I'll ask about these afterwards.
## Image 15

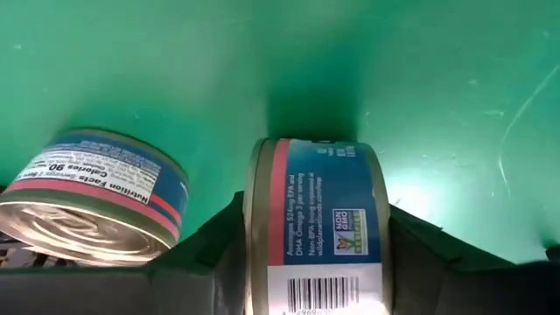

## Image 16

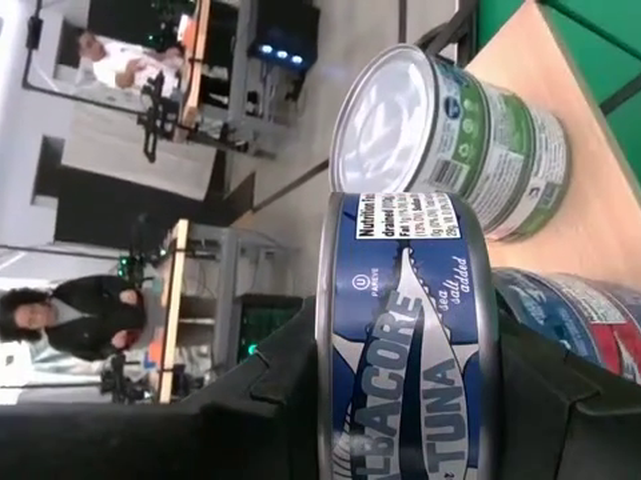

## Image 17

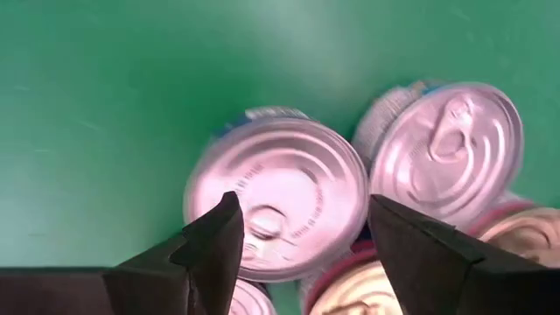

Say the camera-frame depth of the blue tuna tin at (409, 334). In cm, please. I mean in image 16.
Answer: 7.6 cm
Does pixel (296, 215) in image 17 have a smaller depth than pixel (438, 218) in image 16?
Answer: nope
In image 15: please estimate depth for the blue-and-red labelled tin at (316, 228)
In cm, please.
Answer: 8.1 cm
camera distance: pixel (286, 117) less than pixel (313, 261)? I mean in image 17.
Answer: yep
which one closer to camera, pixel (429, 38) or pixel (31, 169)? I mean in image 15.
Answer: pixel (429, 38)
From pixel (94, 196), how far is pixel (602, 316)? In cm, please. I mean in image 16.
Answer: 425.4 cm
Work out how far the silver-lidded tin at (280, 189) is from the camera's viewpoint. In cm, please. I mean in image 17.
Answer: 13.3 cm
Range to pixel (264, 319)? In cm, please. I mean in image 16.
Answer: 261.4 cm
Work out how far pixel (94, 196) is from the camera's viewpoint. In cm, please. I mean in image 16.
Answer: 385.5 cm
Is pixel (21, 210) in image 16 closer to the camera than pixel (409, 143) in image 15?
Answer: nope
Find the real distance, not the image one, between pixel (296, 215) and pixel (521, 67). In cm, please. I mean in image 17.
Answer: 15.9 cm
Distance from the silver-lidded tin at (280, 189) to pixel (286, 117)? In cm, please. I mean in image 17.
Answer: 3.4 cm
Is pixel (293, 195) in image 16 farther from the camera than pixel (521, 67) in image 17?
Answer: yep
